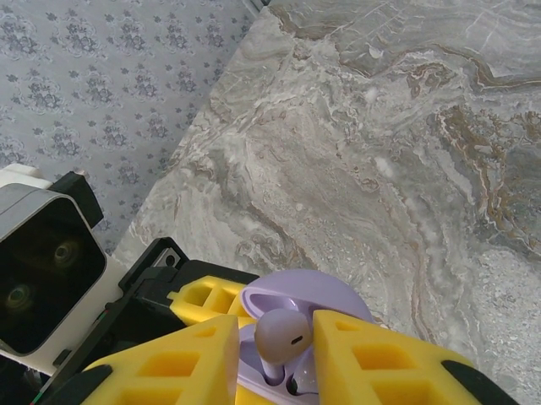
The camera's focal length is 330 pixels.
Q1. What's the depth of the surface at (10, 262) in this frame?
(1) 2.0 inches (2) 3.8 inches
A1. (2) 3.8 inches

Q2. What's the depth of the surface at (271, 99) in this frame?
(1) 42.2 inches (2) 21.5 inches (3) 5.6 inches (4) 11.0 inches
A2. (2) 21.5 inches

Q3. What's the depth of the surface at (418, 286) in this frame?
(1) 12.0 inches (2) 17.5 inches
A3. (1) 12.0 inches

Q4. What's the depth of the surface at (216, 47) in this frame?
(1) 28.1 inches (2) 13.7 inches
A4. (1) 28.1 inches

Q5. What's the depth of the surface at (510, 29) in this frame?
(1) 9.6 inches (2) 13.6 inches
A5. (2) 13.6 inches

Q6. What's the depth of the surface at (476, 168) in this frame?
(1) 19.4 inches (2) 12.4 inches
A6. (2) 12.4 inches

